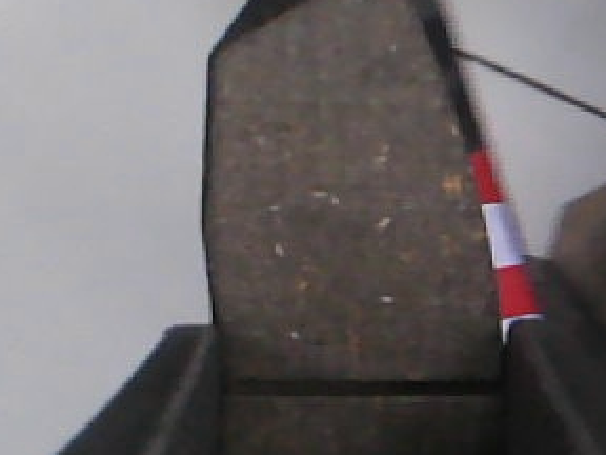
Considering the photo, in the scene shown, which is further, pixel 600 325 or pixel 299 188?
pixel 600 325

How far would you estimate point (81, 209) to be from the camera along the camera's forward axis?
150.6 centimetres

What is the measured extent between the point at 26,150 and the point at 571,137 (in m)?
0.804

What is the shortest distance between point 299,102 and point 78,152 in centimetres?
149.5

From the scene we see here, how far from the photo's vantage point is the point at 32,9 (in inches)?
70.69

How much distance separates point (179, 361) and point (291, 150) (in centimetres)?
2.7

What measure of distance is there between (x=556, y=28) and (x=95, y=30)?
75.2cm

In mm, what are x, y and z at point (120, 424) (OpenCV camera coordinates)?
(-17, 18, 99)

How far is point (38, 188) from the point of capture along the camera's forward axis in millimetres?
1544

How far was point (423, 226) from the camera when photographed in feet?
0.395

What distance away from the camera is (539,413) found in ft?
0.340

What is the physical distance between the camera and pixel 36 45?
68.37 inches

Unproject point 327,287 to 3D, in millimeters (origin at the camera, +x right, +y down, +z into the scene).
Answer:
(3, 7, 120)

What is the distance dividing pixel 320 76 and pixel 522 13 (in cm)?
154.5

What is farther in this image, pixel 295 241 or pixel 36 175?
pixel 36 175

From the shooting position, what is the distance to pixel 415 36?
0.123 metres

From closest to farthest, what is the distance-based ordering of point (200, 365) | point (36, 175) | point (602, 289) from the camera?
point (200, 365), point (602, 289), point (36, 175)

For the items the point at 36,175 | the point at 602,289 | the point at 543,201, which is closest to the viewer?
the point at 602,289

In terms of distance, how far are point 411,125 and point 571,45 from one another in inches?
58.63

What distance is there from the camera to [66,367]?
1350mm

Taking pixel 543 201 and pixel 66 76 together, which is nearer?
pixel 543 201

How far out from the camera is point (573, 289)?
3.917 ft

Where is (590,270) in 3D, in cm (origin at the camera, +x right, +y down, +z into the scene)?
(32.4, 4.9, 117.4)
